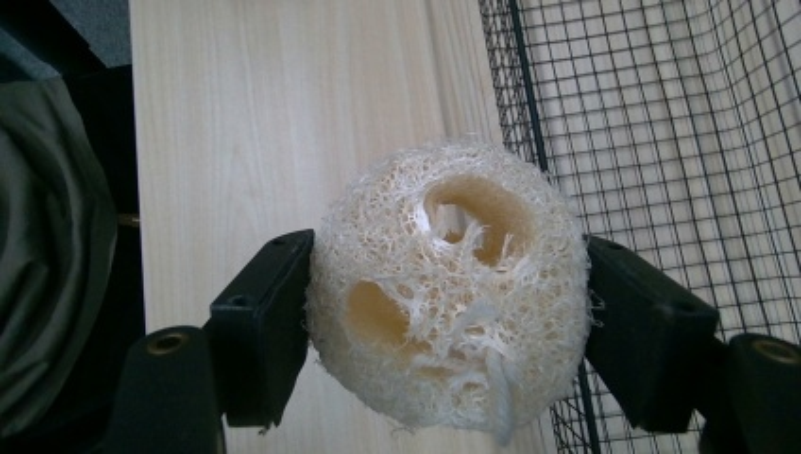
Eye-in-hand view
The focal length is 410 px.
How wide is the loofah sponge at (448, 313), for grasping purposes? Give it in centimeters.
5.3 cm
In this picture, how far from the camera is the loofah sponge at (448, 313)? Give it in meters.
0.070 m
